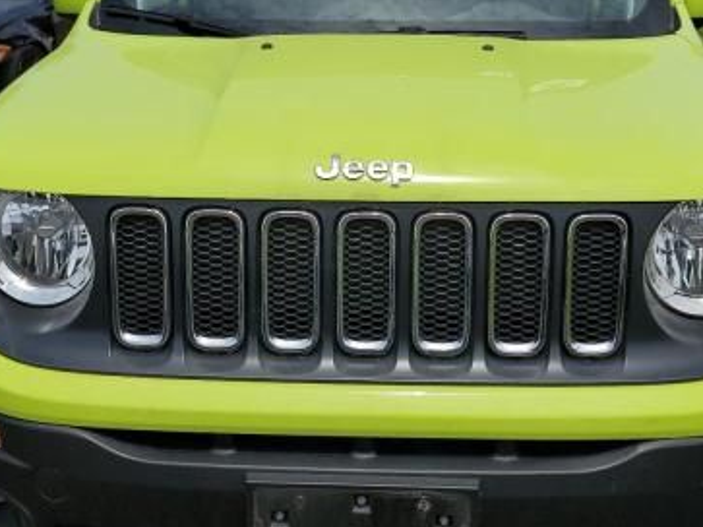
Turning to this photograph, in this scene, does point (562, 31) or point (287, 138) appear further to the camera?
point (562, 31)

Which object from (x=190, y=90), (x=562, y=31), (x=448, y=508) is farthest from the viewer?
(x=562, y=31)

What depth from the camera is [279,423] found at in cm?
184

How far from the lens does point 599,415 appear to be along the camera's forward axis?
182 centimetres

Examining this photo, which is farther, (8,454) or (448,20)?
(448,20)

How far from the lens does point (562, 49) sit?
262 centimetres

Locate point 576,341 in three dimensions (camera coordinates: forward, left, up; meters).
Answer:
(1.91, -0.41, -0.14)

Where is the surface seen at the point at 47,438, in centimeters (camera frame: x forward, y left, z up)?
(190, 54, -31)

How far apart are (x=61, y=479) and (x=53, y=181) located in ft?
1.78

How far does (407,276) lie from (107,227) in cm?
55

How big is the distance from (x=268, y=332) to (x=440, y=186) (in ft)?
1.34

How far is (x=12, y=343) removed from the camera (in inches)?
76.8

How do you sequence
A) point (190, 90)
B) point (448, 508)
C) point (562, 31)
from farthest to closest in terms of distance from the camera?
point (562, 31) → point (190, 90) → point (448, 508)

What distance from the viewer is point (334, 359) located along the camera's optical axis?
191cm

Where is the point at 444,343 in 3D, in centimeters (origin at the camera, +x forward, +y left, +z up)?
(190, -17, -15)

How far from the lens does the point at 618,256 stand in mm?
1879

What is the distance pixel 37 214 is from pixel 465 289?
0.81 m

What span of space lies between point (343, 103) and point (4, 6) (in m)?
7.80

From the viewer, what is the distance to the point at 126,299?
1.93 meters

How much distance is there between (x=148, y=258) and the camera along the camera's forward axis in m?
1.92

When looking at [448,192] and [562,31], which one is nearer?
[448,192]

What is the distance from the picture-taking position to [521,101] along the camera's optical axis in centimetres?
214

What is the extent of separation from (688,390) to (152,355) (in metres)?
0.97
